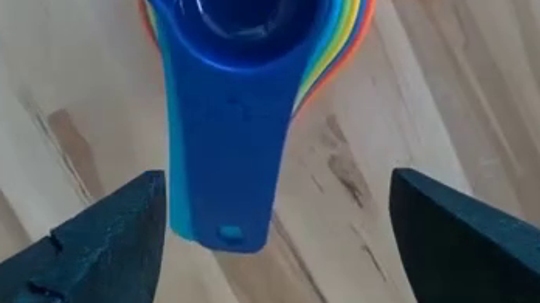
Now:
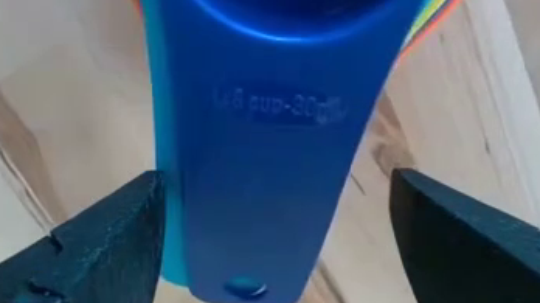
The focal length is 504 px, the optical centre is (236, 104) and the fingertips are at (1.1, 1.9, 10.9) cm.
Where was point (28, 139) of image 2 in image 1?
[85, 148]
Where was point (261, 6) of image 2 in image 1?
[228, 53]
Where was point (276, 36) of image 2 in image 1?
[237, 69]
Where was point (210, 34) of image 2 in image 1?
[200, 69]
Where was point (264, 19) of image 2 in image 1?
[230, 60]
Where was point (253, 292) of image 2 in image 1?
[235, 239]
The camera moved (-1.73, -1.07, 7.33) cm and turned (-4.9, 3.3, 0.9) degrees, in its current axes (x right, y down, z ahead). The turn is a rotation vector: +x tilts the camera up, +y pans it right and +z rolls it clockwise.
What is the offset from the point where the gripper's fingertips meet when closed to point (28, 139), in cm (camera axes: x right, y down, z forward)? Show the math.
In image 1: (85, 148)
Lens distortion: small
Without the rotation = (85, 148) rotated by (4.9, -3.3, -0.9) degrees = (54, 108)
Shift in y = 108 - 139 = -31 px
Pixels from centre = 108 - 104 = 4 px
Depth = (focal length · move down - pixels from centre · move ahead) / shift = (504 · (-1.07) - 4 · 7.33) / (-31) = (-539.28 - 29.32) / (-31) = -568.6 / (-31) = 18.3 cm
Right of the camera = (x - centre x) · depth / focal length = (28 - 236) · 18.3 / 504 = -7.6 cm
Down from the camera = (y - centre y) · depth / focal length = (139 - 104) · 18.3 / 504 = 1.3 cm
Offset = (right, down, depth) - fingertips = (-7.6, 1.3, 18.3) - (1.1, 1.9, 10.9) = (-8.7, -0.6, 7.4) cm
Would the fingertips close on that exact spot? no
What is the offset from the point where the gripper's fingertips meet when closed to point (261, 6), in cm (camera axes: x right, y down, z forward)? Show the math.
In image 1: (228, 53)
Lens distortion: small
Without the rotation = (228, 53) rotated by (4.9, -3.3, -0.9) degrees = (197, 9)
Shift in x = 197 - 261 = -64 px
Pixels from centre = 197 - 236 = -39 px
Depth = (focal length · move right - pixels from centre · move ahead) / shift = (504 · (-1.73) - (-39) · 7.33) / (-64) = (-871.92 - (-285.87)) / (-64) = -586.05 / (-64) = 9.2 cm
Right of the camera = (x - centre x) · depth / focal length = (261 - 236) · 9.2 / 504 = 0.5 cm
Down from the camera = (y - centre y) · depth / focal length = (6 - 104) · 9.2 / 504 = -1.8 cm
Offset = (right, down, depth) - fingertips = (0.5, -1.8, 9.2) - (1.1, 1.9, 10.9) = (-0.6, -3.7, -1.7) cm
Would the fingertips close on that exact spot? no
